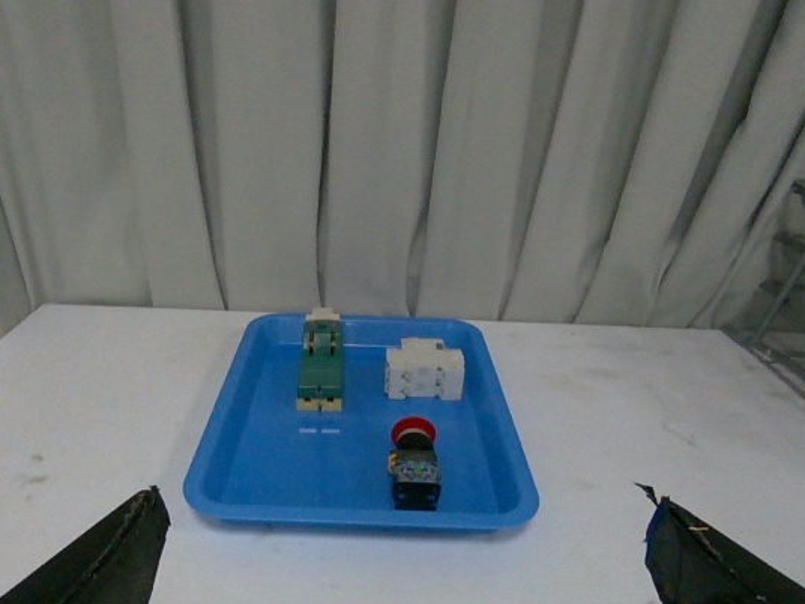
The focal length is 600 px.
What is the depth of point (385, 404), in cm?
58.9
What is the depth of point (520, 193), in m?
0.66
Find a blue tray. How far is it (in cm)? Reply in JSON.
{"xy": [274, 462], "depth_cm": 51.3}
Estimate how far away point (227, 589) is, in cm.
40.1
